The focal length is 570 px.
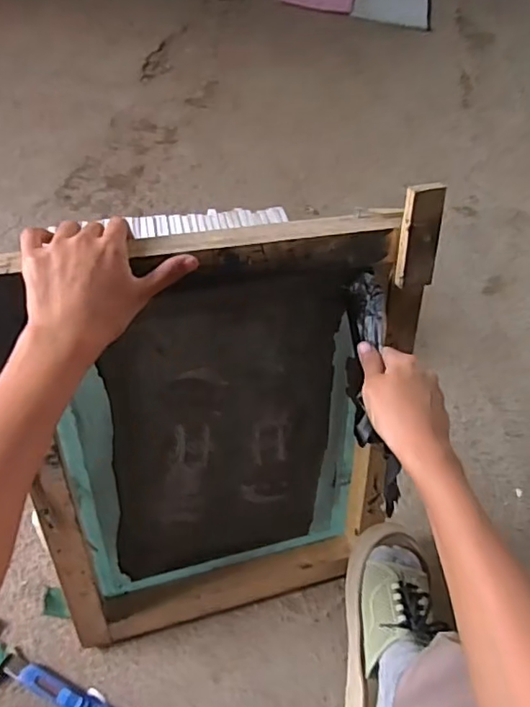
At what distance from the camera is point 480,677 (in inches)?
12.76

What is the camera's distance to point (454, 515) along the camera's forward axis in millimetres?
360

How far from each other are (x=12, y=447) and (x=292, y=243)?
0.258 m

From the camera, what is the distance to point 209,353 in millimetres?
526

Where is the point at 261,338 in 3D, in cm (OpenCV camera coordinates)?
(-0.3, -1.4, 53.2)

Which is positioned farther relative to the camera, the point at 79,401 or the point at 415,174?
the point at 415,174

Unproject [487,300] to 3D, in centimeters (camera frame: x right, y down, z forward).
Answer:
(43.5, -10.4, 110.9)

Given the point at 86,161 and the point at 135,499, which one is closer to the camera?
the point at 135,499

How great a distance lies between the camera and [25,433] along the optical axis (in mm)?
307

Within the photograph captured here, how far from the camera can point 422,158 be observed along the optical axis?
4.587 feet

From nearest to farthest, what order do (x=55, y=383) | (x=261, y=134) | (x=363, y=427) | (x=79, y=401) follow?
(x=55, y=383)
(x=363, y=427)
(x=79, y=401)
(x=261, y=134)

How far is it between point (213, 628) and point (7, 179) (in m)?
1.006

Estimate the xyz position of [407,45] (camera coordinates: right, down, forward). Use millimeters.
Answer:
(472, -1022, 1865)

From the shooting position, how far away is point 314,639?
2.283 feet

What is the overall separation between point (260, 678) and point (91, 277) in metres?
0.518

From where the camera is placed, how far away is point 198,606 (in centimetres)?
68.5

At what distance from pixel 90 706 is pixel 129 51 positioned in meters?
1.621

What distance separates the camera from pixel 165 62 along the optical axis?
64.24 inches

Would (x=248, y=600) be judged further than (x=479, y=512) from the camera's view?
Yes

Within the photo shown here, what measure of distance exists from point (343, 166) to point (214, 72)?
540 millimetres

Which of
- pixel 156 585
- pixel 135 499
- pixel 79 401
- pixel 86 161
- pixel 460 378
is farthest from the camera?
pixel 86 161

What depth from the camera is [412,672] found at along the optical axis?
586 mm

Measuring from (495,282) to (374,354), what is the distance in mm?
783
